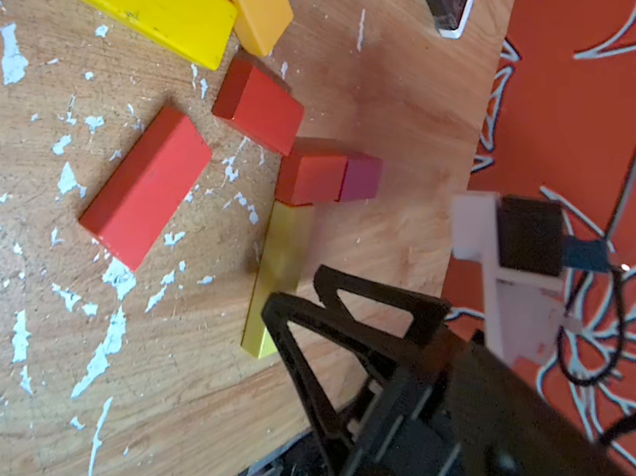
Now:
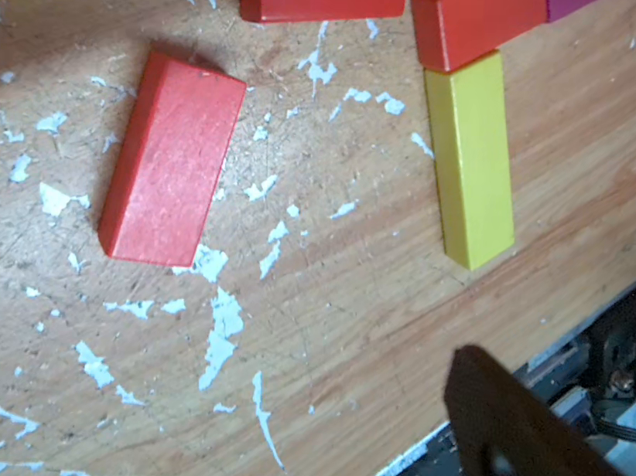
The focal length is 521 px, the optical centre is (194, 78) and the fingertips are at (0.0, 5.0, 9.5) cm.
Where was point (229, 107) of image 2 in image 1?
[198, 165]
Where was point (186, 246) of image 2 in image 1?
[137, 253]
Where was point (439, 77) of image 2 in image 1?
[284, 207]
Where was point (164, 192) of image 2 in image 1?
[139, 208]
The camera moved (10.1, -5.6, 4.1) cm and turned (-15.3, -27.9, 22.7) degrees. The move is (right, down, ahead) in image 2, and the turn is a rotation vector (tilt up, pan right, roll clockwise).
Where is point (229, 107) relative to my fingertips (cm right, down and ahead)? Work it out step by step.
Match in image 1: (198, 165)
Lens distortion: small
Corrected for the turn = (198, 165) rotated by (15.3, 27.9, -22.7) degrees = (478, -37)
Shift in x = 478 - 229 = 249 px
Pixels from centre = 478 - 194 = 284 px
Depth = (focal length * move right - pixels from centre * move ahead) / shift = (521 * 10.1 - 284 * 4.1) / 249 = (5262.1 - 1164.4) / 249 = 4097.7 / 249 = 16.5 cm
Right of the camera = (x - centre x) * depth / focal length = (229 - 194) * 16.5 / 521 = 1.1 cm
Down from the camera = (y - centre y) * depth / focal length = (107 - 78) * 16.5 / 521 = 0.9 cm
Offset = (right, down, depth) - fingertips = (1.1, 0.9, 16.5) - (0.0, 5.0, 9.5) = (1.1, -4.1, 7.0) cm
Between the fingers? no
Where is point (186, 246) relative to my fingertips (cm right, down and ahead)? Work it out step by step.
Match in image 1: (137, 253)
Lens distortion: small
Corrected for the turn = (137, 253) rotated by (15.3, 27.9, -22.7) degrees = (441, 74)
Shift in x = 441 - 186 = 255 px
Pixels from centre = 441 - 194 = 247 px
Depth = (focal length * move right - pixels from centre * move ahead) / shift = (521 * 10.1 - 247 * 4.1) / 255 = (5262.1 - 1012.7) / 255 = 4249.4 / 255 = 16.7 cm
Right of the camera ≈ -0.2 cm
Down from the camera ≈ 5.1 cm
Offset = (right, down, depth) - fingertips = (-0.2, 5.1, 16.7) - (0.0, 5.0, 9.5) = (-0.2, 0.1, 7.2) cm
Between the fingers? no
